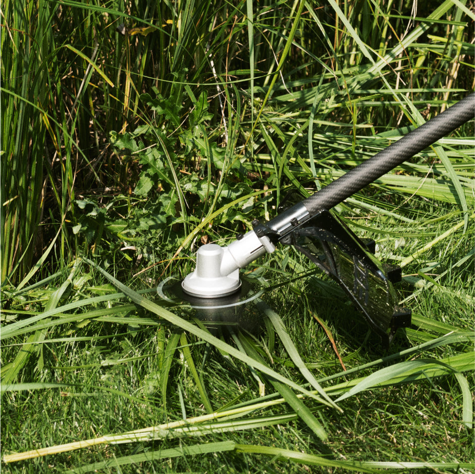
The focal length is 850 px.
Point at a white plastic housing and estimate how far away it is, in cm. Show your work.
Location: (224, 265)
Endpoints: (187, 292), (267, 237)
Apparent size = √((267 − 187)² + (292 − 237)²) = 97 px
True size ≈ 13.8 cm
Depth = focal length × true size ÷ apparent size = 850 × 13.8 ÷ 97 = 120.9 cm
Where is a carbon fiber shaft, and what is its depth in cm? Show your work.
Location: (392, 157)
Endpoints: (308, 210), (474, 104)
Apparent size = √((474 − 308)² + (210 − 104)²) = 197 px
True size ≈ 26.1 cm
Depth = focal length × true size ÷ apparent size = 850 × 26.1 ÷ 197 = 112.6 cm
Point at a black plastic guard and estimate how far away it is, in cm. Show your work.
Location: (353, 271)
Endpoints: (306, 221), (404, 326)
Apparent size = √((404 − 306)² + (326 − 221)²) = 144 px
True size ≈ 19.3 cm
Depth = focal length × true size ÷ apparent size = 850 × 19.3 ÷ 144 = 113.9 cm
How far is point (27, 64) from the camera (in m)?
1.27
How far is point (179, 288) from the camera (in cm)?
125.4
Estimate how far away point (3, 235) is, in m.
1.34
